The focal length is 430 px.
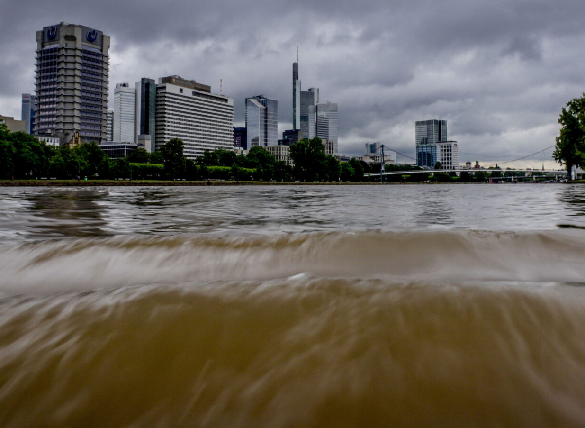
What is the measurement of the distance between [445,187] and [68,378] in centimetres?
6208

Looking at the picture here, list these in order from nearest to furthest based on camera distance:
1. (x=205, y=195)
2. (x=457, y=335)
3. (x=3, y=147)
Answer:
1. (x=457, y=335)
2. (x=205, y=195)
3. (x=3, y=147)

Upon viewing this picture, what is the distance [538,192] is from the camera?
93.4 feet

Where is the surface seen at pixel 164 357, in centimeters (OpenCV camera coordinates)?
(-55, 59, 181)

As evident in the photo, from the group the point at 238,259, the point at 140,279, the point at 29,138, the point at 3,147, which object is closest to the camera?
the point at 140,279

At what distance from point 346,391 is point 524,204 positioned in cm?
1436

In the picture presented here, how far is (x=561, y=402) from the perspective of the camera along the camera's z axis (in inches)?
58.9

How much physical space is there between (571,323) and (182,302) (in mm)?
1881

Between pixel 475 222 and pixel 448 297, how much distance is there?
595 centimetres

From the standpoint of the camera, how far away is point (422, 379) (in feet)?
5.24

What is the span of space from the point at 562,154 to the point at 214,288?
75648mm

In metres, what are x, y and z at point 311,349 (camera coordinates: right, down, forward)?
(0.07, 0.55, 1.82)

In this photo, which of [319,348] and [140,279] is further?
[140,279]

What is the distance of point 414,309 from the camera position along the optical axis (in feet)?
7.13

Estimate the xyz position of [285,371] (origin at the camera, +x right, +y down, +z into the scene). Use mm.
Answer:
(-34, 587, 1664)

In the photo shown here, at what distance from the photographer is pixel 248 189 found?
3553 cm

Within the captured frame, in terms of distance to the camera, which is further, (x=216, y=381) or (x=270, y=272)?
(x=270, y=272)

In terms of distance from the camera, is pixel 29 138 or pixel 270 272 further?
pixel 29 138

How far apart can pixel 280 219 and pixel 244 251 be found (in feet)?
13.3

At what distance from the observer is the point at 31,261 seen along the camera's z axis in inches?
163

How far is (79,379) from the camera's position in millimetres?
1671

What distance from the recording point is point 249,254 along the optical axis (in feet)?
14.9

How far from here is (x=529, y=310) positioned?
2.16m
